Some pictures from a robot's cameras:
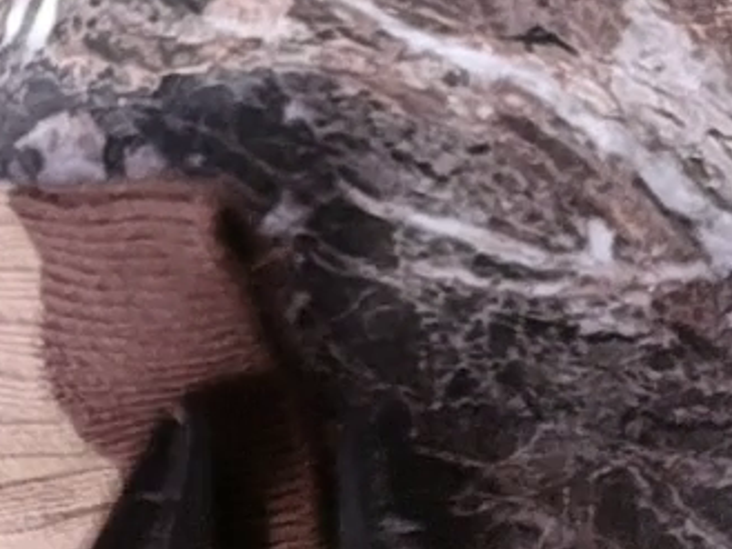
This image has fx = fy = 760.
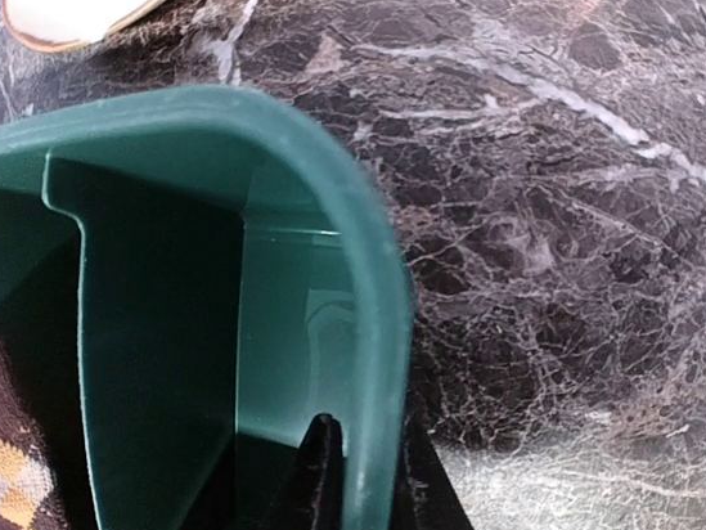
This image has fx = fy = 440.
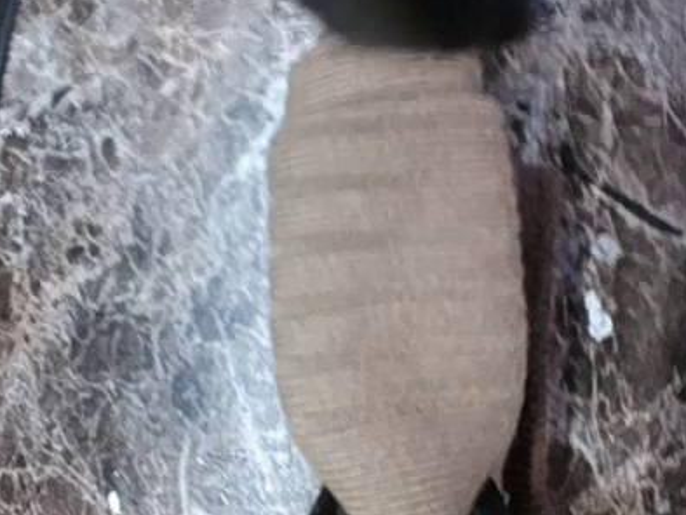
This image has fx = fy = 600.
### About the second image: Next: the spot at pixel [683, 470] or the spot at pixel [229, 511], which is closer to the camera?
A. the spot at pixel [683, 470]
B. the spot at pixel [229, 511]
A

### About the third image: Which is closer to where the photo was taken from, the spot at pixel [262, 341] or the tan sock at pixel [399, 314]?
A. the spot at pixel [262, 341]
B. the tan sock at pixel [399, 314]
B

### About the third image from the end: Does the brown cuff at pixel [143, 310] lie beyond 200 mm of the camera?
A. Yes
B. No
B

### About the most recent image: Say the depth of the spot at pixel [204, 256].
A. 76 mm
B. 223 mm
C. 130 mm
C

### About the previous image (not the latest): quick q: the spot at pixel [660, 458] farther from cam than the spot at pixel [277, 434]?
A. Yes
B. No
B

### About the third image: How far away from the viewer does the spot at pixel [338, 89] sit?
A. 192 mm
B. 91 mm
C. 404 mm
B

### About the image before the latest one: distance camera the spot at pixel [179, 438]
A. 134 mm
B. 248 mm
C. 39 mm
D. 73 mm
A

